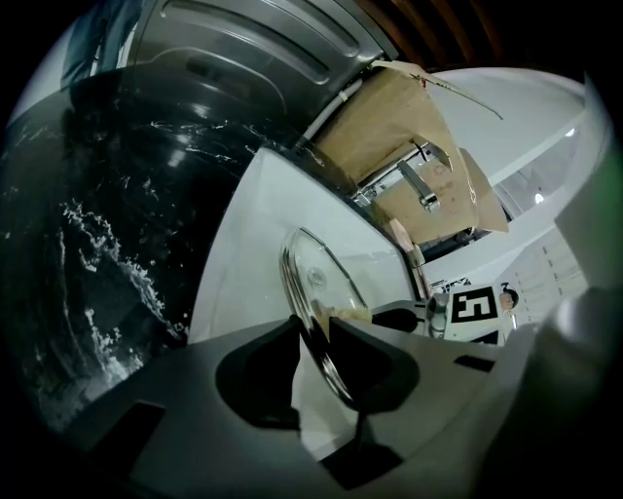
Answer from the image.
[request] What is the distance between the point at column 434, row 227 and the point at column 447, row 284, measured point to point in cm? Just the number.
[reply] 105.3
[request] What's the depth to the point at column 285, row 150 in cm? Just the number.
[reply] 17.3
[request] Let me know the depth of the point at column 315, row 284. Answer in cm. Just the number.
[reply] 31.5
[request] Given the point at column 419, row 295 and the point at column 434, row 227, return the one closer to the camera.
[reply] point at column 419, row 295
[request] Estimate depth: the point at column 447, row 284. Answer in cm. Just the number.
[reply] 103.0
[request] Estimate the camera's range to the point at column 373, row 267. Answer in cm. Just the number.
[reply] 40.8
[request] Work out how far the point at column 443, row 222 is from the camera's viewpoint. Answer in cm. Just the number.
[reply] 40.3
